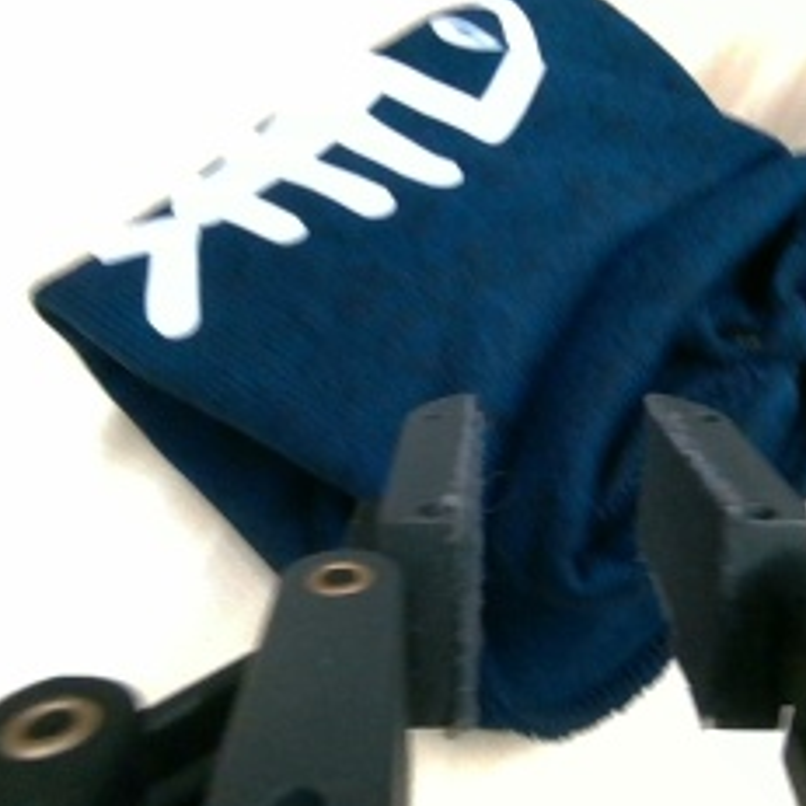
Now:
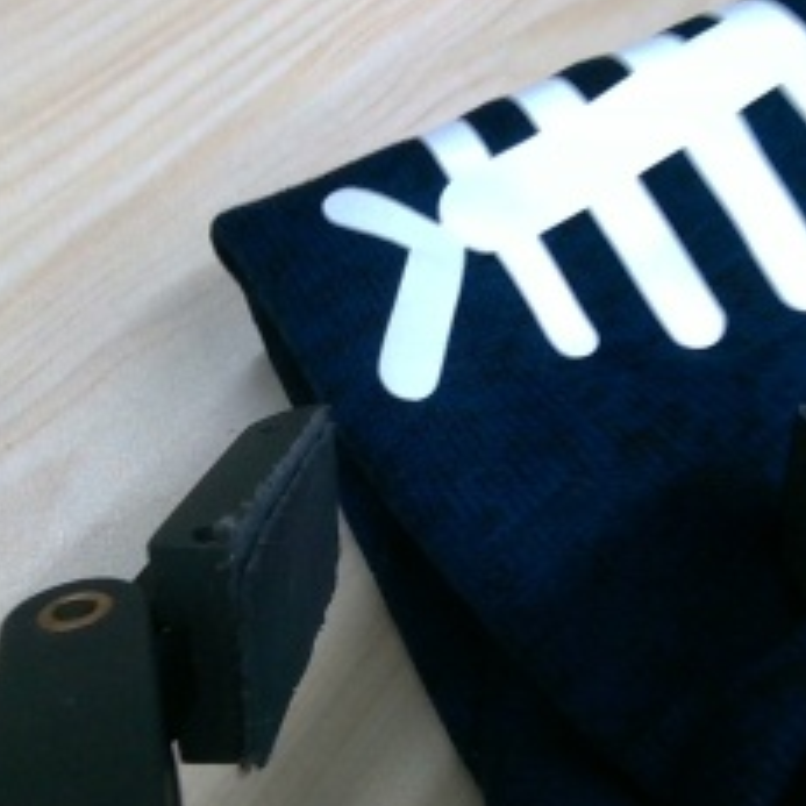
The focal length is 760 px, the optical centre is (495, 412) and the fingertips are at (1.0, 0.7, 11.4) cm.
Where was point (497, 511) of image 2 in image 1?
[266, 381]
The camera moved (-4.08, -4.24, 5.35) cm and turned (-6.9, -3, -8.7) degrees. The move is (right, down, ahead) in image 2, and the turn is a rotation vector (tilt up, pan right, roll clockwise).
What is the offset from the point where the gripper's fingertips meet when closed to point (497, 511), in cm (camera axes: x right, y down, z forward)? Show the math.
In image 1: (266, 381)
Lens distortion: small
Corrected for the turn = (266, 381) rotated by (6.9, 3, 8.7) degrees = (320, 258)
Disparity in y = 258 − 511 = -253 px
Pixels from centre = 258 − 412 = -154 px
Depth = (focal length × move down − pixels from centre × move ahead) ÷ disparity = (760 × (-4.24) − (-154) × 5.35) ÷ (-253) = (-3222.4 − (-823.9)) ÷ (-253) = -2398.5 ÷ (-253) = 9.5 cm
Right of the camera = (x − centre x) × depth ÷ focal length = (497 − 495) × 9.5 ÷ 760 = 0.0 cm
Down from the camera = (y − centre y) × depth ÷ focal length = (511 − 412) × 9.5 ÷ 760 = 1.2 cm
Offset = (right, down, depth) − fingertips = (0.0, 1.2, 9.5) − (1.0, 0.7, 11.4) = (-1.0, 0.5, -1.9) cm
Would the fingertips close on that exact spot? yes
